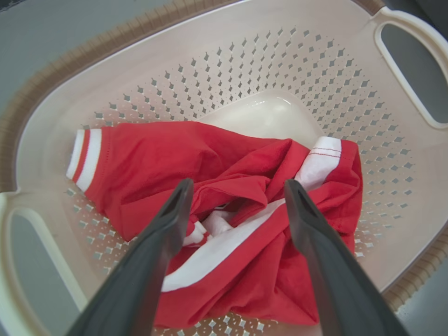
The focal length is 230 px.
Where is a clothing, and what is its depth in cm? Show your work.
Location: (149, 158)
Opposite edges: (213, 125), (216, 316)
Apparent size = sqrt((216 - 213)^2 + (316 - 125)^2) = 191 px
Real size ≈ 16.4 cm
Depth = focal length * real size / apparent size = 230 * 16.4 / 191 = 19.7 cm
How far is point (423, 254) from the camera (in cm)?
14.4
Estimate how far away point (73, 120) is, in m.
0.158
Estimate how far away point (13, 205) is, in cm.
11.9
